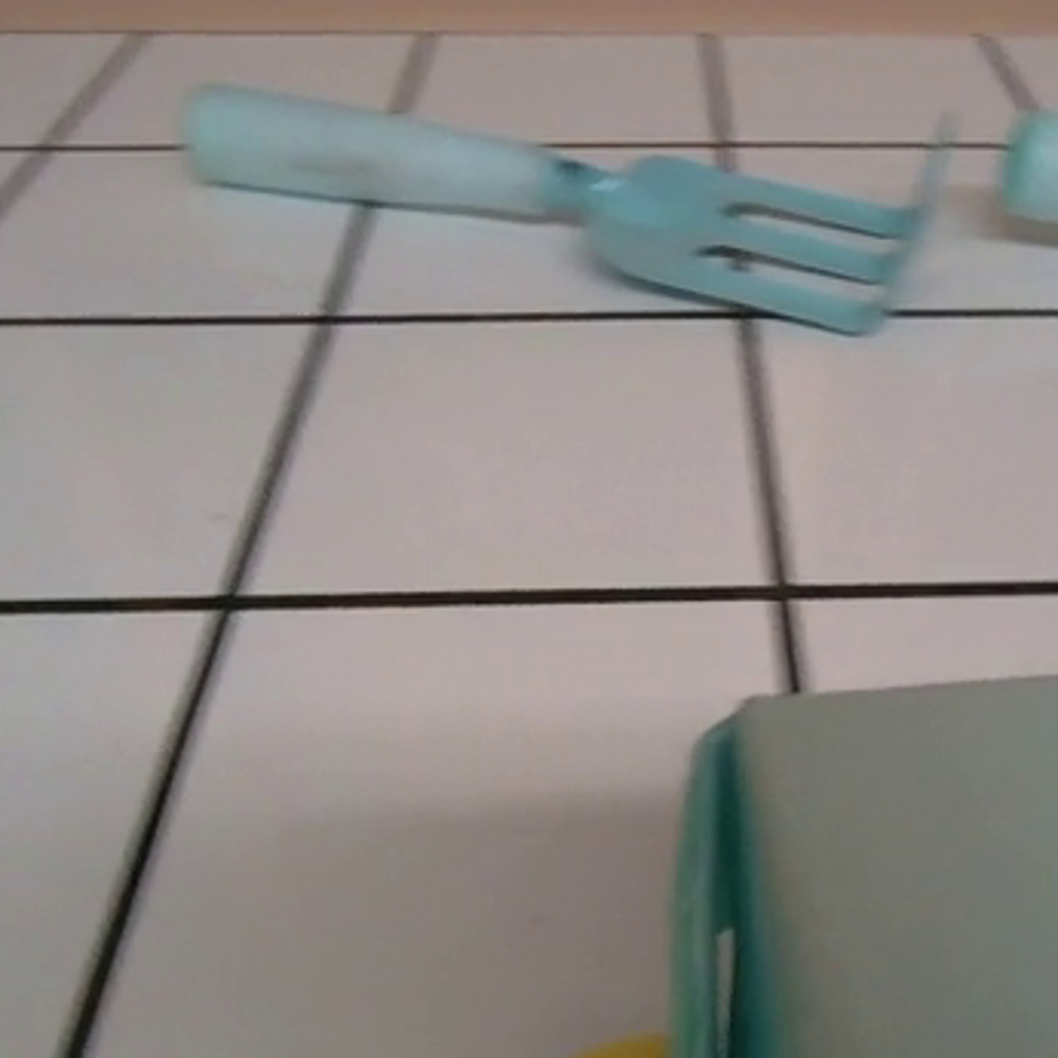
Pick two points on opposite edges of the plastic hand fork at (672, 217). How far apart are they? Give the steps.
Physical span ≈ 17.1 cm
Endpoints: (294, 195), (922, 233)
Span in the image = √((922 - 294)² + (233 - 195)²) = 629 px
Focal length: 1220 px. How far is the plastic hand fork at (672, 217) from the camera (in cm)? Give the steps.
Distance from the camera = focal length × physical span / span in the image = 1220 × 17.1 / 629 = 33.2 cm
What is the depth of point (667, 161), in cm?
32.9
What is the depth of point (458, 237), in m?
0.317
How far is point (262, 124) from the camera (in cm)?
31.8
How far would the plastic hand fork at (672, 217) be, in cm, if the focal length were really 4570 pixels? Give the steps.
Distance from the camera = focal length × physical span / span in the image = 4570 × 17.1 / 629 = 124.2 cm
